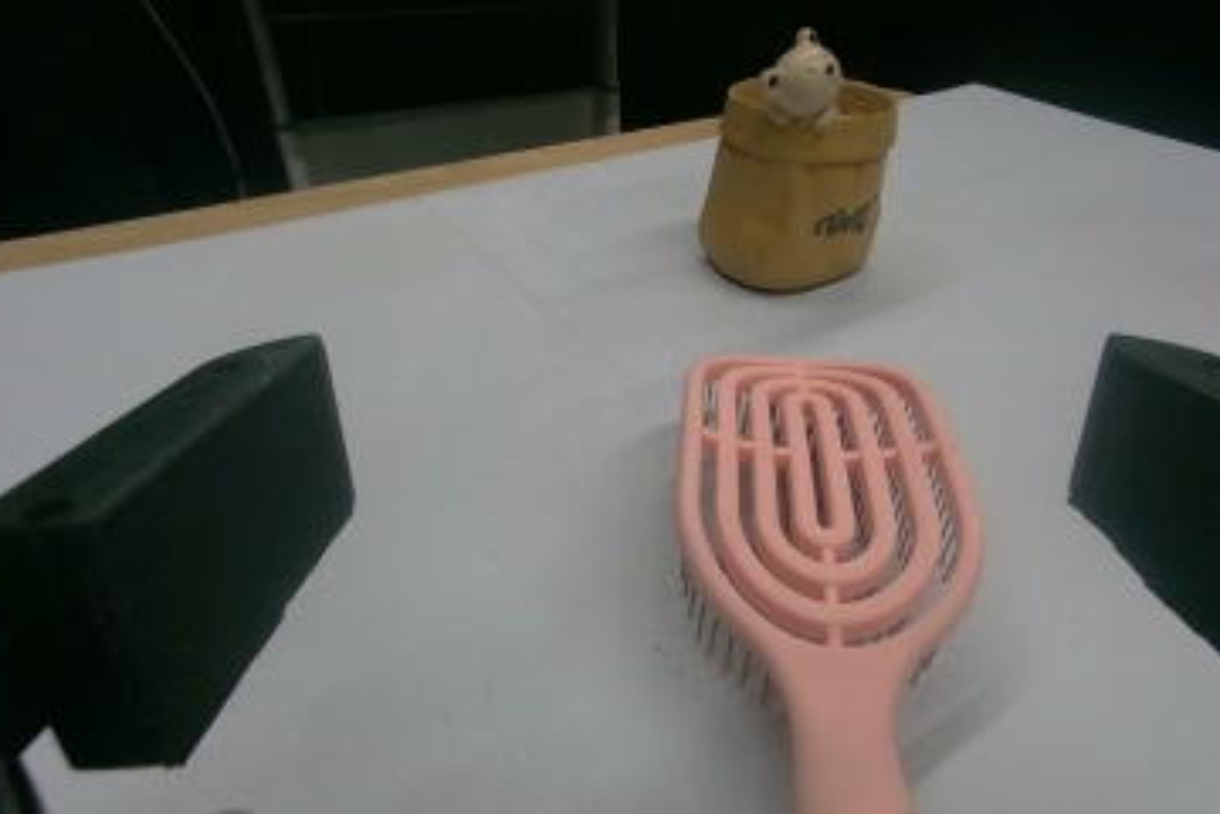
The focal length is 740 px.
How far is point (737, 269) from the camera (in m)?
0.335
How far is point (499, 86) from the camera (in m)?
1.756
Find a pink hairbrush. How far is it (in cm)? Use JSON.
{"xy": [831, 530], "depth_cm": 17.5}
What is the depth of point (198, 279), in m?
0.327
